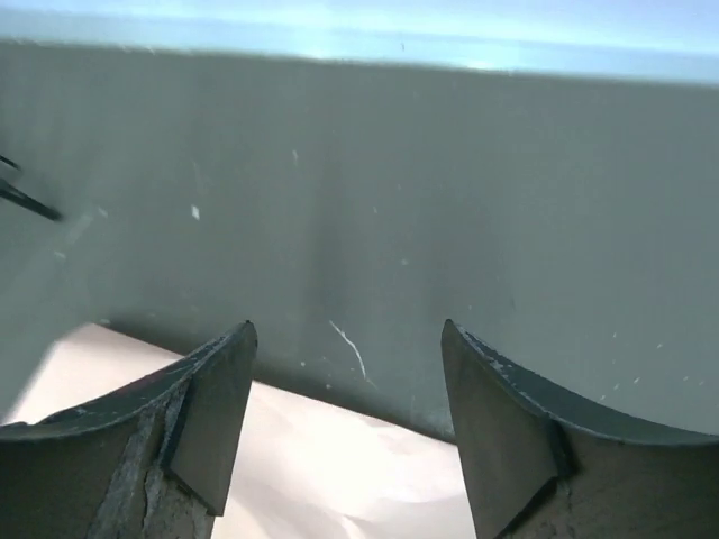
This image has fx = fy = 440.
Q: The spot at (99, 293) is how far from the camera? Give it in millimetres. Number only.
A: 282
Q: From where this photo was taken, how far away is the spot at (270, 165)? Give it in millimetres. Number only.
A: 299
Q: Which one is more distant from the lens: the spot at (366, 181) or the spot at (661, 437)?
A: spot at (366, 181)
